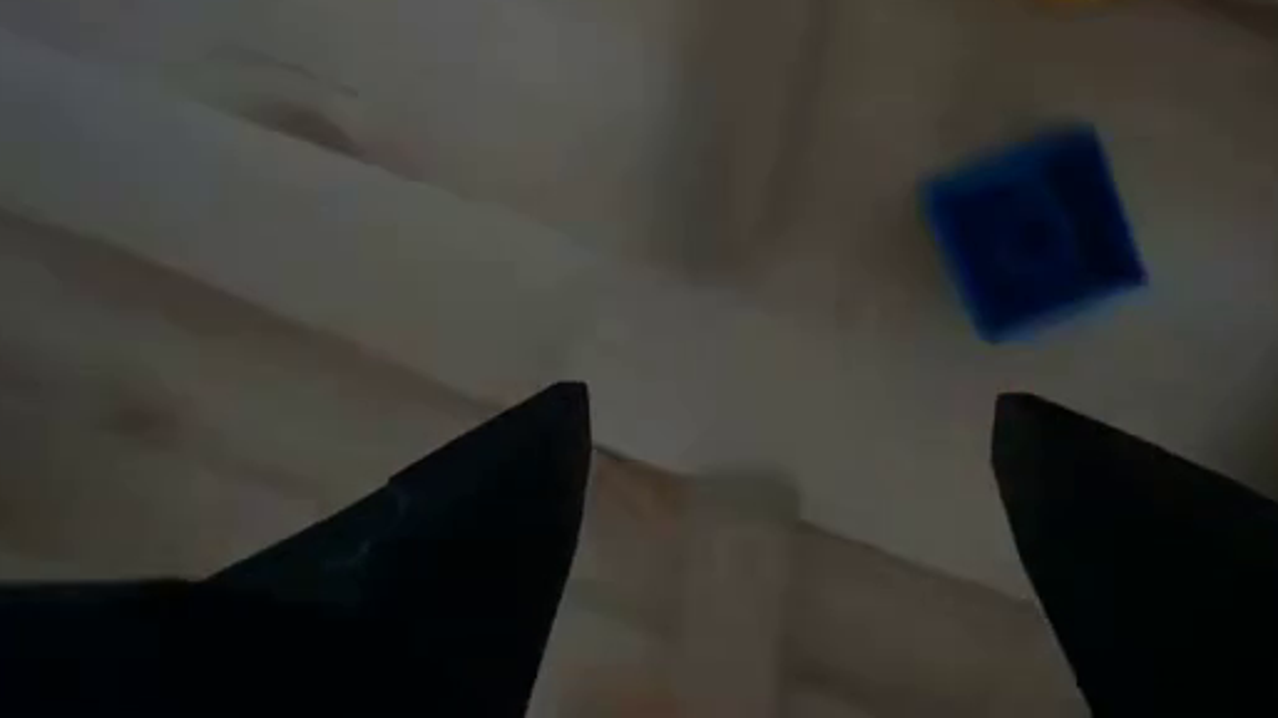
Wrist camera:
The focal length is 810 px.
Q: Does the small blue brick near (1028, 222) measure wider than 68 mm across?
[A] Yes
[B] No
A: [B]
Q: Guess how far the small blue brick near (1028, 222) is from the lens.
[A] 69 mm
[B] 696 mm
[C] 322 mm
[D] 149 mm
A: [D]
